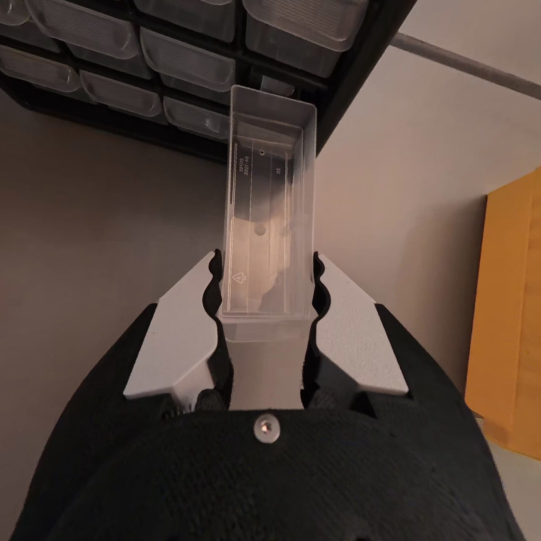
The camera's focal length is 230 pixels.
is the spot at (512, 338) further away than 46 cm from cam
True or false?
false
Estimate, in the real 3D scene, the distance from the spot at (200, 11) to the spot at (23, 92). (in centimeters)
I'd say 18.7 cm.
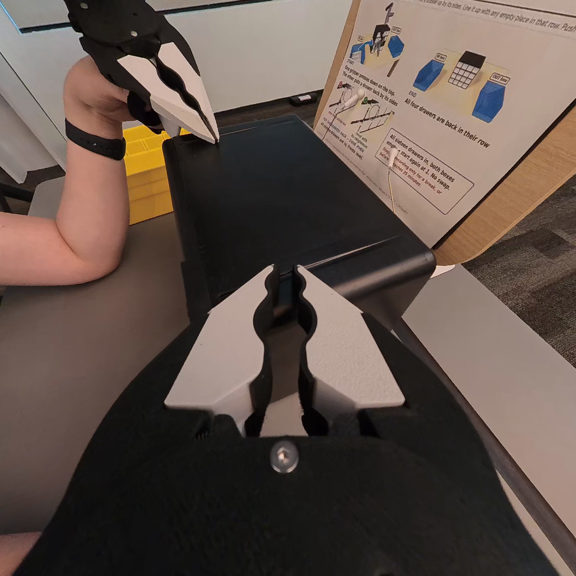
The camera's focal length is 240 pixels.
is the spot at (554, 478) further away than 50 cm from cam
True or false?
false
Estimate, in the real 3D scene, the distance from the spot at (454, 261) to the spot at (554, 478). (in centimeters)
I'd say 25.6 cm.
